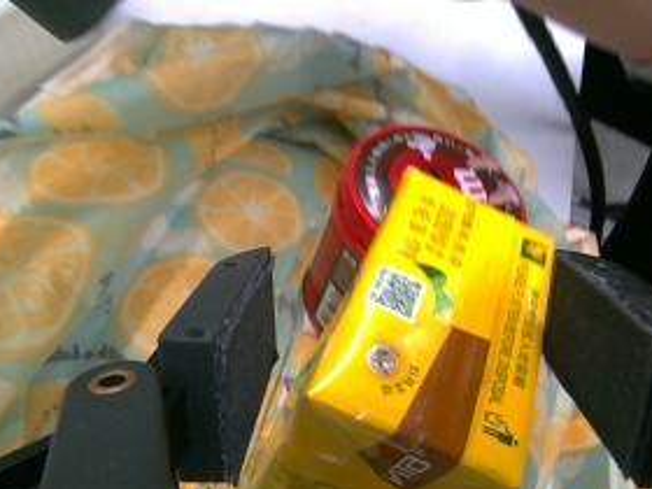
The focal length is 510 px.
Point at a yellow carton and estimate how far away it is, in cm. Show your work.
Pixel: (392, 445)
Endpoints: (326, 332), (525, 441)
Span in the image = √((525 - 326)² + (441 - 332)²) = 227 px
Actual span ≈ 4.0 cm
Depth = focal length × actual span / span in the image = 510 × 4.0 / 227 = 9.0 cm
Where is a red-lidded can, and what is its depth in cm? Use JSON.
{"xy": [404, 145], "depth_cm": 17.4}
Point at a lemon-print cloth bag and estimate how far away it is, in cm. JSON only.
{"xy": [164, 166], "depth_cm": 18.4}
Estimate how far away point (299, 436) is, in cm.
8.3
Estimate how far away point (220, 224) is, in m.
0.223
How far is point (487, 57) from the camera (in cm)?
36.8
